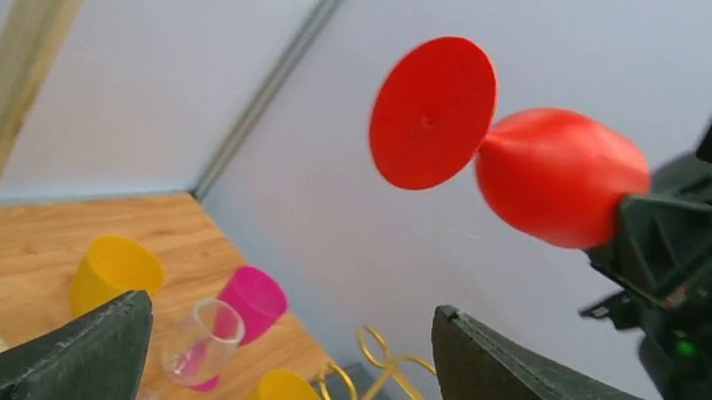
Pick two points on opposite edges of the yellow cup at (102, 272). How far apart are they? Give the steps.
Real span ~ 8.9 cm
Endpoints: (73, 281), (156, 257)
Span in the image = sqrt((156 - 73)**2 + (281 - 257)**2) = 86 px
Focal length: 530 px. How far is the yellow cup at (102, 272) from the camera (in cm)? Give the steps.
Depth = focal length * real span / span in the image = 530 * 8.9 / 86 = 54.8 cm
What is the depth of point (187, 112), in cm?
90.7
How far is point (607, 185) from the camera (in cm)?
29.4
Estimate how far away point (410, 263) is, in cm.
90.5
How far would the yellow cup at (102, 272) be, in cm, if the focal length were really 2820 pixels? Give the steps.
Depth = focal length * real span / span in the image = 2820 * 8.9 / 86 = 291.8 cm
